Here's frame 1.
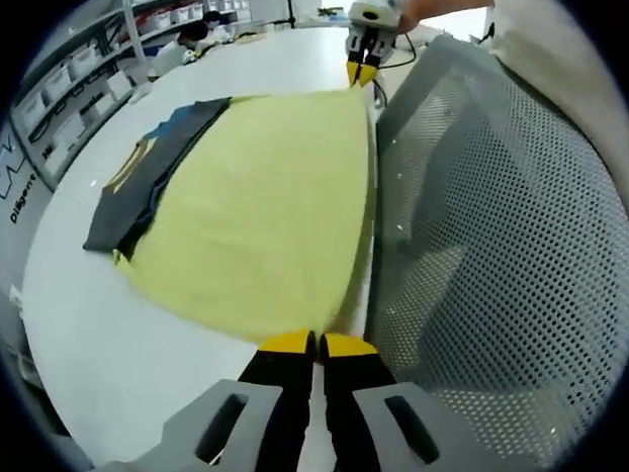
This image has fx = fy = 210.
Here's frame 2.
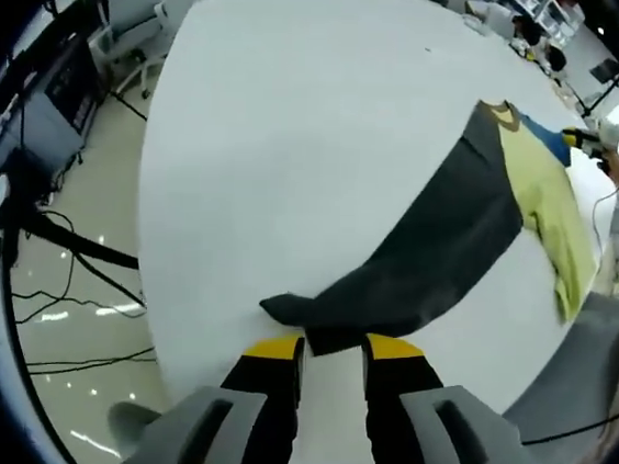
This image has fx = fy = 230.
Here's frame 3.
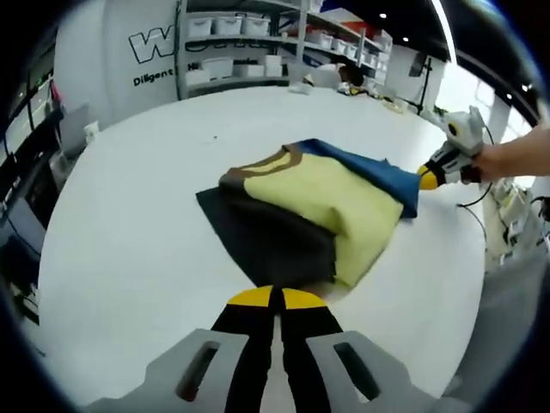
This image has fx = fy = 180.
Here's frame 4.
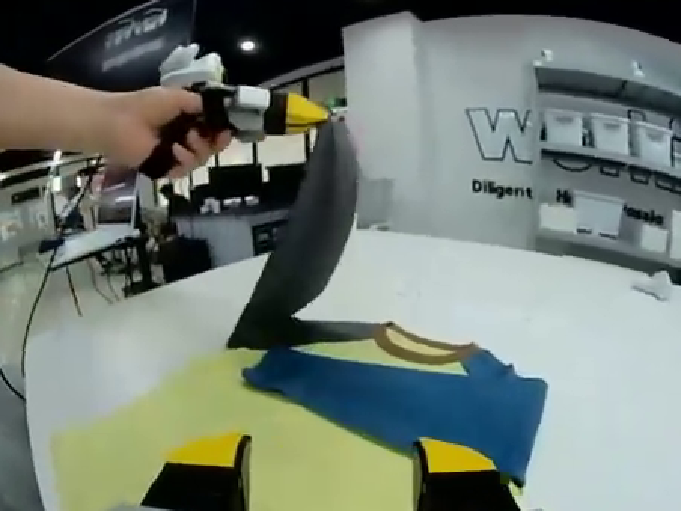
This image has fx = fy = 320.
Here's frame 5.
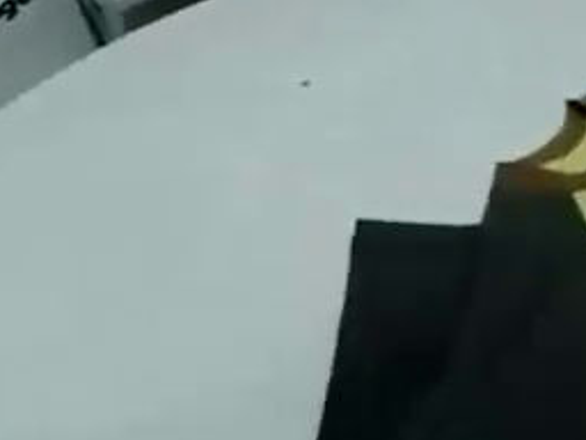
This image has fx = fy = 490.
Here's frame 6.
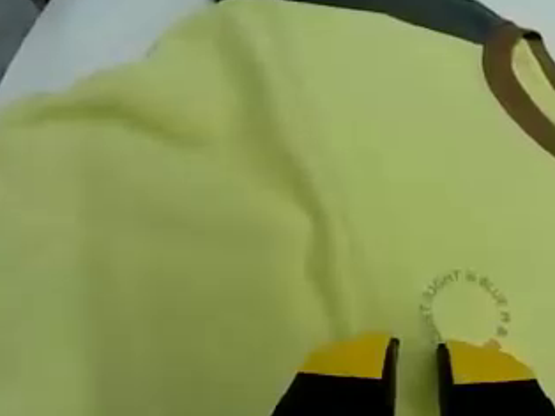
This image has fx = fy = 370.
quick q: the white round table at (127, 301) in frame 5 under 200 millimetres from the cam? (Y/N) N
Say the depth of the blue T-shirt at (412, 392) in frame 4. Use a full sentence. The image puts the blue T-shirt at (412, 392) in frame 4 at a depth of 288 millimetres.
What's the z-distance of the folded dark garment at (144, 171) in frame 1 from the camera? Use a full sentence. The depth of the folded dark garment at (144, 171) in frame 1 is 249 millimetres.
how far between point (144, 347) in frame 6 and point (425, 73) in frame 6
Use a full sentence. The Euclidean distance from point (144, 347) in frame 6 to point (425, 73) in frame 6 measures 192 millimetres.
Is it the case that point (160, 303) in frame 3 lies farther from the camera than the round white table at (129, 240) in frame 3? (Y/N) N
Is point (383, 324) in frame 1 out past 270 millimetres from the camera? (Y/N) N
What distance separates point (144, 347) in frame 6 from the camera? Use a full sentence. The z-distance from the camera to point (144, 347) in frame 6 is 138 millimetres.
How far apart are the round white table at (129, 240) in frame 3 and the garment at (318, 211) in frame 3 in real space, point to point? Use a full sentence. Going straight from the round white table at (129, 240) in frame 3 to the garment at (318, 211) in frame 3 covers 237 millimetres.
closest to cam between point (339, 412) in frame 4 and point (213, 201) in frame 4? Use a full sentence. Depth-wise, of point (339, 412) in frame 4 and point (213, 201) in frame 4, the nearer is point (339, 412) in frame 4.
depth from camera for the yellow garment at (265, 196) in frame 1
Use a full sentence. The depth of the yellow garment at (265, 196) in frame 1 is 208 millimetres.
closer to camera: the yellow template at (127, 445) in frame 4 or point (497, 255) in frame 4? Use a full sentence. Comparing how far the yellow template at (127, 445) in frame 4 and point (497, 255) in frame 4 are from the camera, the nearer is the yellow template at (127, 445) in frame 4.
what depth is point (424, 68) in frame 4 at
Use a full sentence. The z-distance from the camera to point (424, 68) in frame 4 is 2440 millimetres.
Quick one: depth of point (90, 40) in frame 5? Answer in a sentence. The distance between the camera and point (90, 40) in frame 5 comes out to 2262 millimetres.
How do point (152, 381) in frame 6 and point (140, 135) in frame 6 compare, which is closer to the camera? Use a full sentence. Comparing point (152, 381) in frame 6 with point (140, 135) in frame 6, the nearer to the camera is point (152, 381) in frame 6.
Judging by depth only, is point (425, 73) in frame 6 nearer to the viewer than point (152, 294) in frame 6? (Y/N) N
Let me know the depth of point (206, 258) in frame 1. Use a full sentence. The camera sees point (206, 258) in frame 1 at a depth of 177 millimetres.
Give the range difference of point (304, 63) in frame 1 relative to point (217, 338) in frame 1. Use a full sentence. The depth of point (304, 63) in frame 1 exceeds that of point (217, 338) in frame 1 by 303 millimetres.
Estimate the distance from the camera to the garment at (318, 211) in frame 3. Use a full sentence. The camera is separated from the garment at (318, 211) in frame 3 by 190 millimetres.
